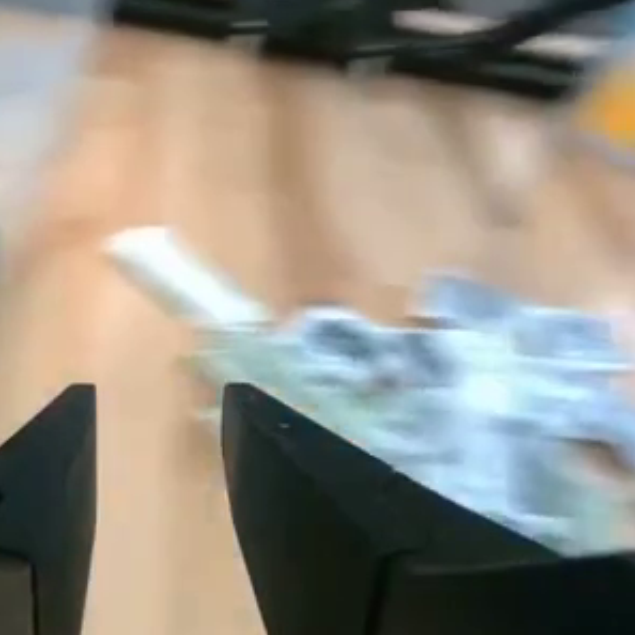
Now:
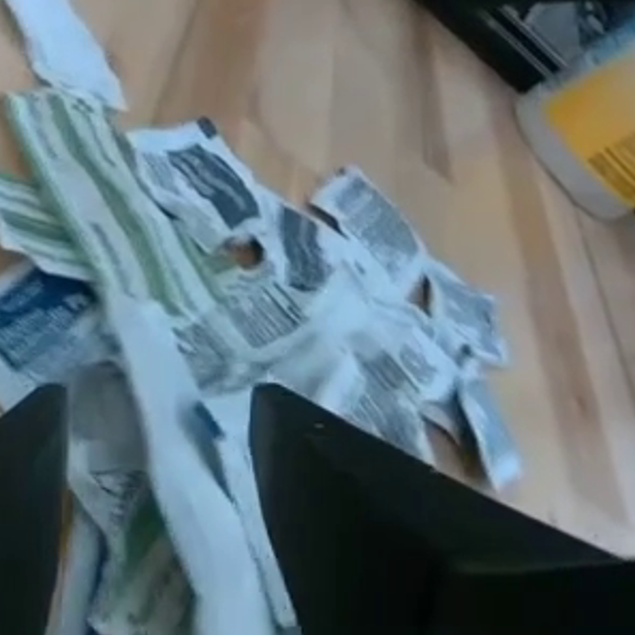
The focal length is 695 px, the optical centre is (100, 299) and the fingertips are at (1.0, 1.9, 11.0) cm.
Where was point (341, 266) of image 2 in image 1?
[457, 355]
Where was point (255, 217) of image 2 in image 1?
[380, 353]
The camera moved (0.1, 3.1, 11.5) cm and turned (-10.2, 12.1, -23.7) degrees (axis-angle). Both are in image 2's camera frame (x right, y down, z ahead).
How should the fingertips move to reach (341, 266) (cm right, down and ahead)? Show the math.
Same point in image 1: (457, 355)
Lens distortion: small
With the camera's turn undone = (457, 355) rotated by (10.2, -12.1, 23.7) degrees = (265, 333)
Disparity in x = 265 - 341 = -76 px
Pixels from centre = 265 - 100 = 165 px
Depth = (focal length * move right - pixels from centre * move ahead) / disparity = (695 * 0.1 - 165 * 11.5) / (-76) = (69.5 - 1897.5) / (-76) = -1828 / (-76) = 24.1 cm
Right of the camera = (x - centre x) * depth / focal length = (341 - 100) * 24.1 / 695 = 8.4 cm
Down from the camera = (y - centre y) * depth / focal length = (266 - 299) * 24.1 / 695 = -1.1 cm
From the fingertips = (right, down, depth) - fingertips = (8.4, -1.1, 24.1) - (1.0, 1.9, 11.0) = (7.4, -3.0, 13.1) cm
Between the fingers? no
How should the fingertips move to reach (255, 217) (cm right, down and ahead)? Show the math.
Same point in image 1: (380, 353)
Lens distortion: small
With the camera's turn undone = (380, 353) rotated by (10.2, -12.1, 23.7) degrees = (205, 305)
Disparity in y = 305 - 217 = 88 px
Pixels from centre = 305 - 299 = 6 px
Depth = (focal length * move down - pixels from centre * move ahead) / disparity = (695 * 3.1 - 6 * 11.5) / 88 = (2154.5 - 69) / 88 = 2085.5 / 88 = 23.7 cm
Right of the camera = (x - centre x) * depth / focal length = (255 - 100) * 23.7 / 695 = 5.3 cm
Down from the camera = (y - centre y) * depth / focal length = (217 - 299) * 23.7 / 695 = -2.8 cm
From the fingertips = (right, down, depth) - fingertips = (5.3, -2.8, 23.7) - (1.0, 1.9, 11.0) = (4.3, -4.7, 12.7) cm
Between the fingers? no
